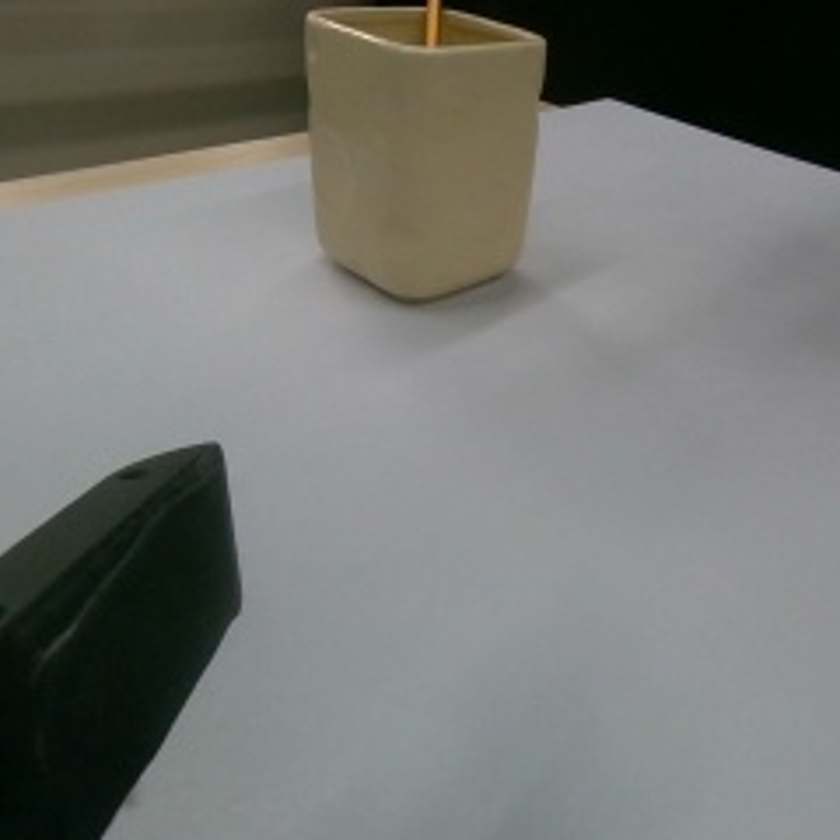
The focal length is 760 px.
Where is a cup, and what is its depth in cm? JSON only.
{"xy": [421, 120], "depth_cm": 29.3}
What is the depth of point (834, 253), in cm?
45.7
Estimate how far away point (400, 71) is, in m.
0.28
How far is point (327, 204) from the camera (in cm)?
34.3
